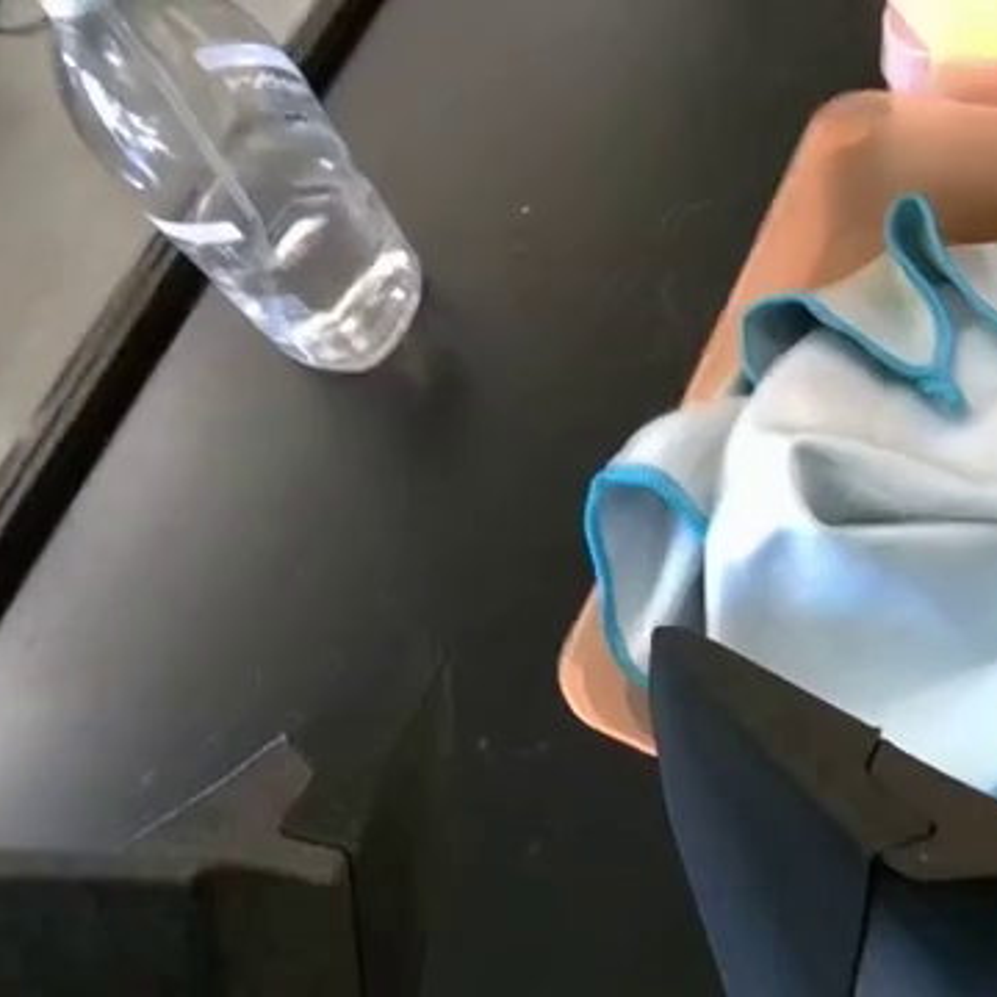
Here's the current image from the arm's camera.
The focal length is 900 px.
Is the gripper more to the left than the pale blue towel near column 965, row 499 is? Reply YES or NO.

YES

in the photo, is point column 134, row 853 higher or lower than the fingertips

lower

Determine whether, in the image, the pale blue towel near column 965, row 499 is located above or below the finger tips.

above

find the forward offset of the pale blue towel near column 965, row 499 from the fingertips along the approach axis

13.3 centimeters

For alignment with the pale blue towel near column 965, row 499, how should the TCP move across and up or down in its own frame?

right: 12.4 centimeters, down: 2.6 centimeters

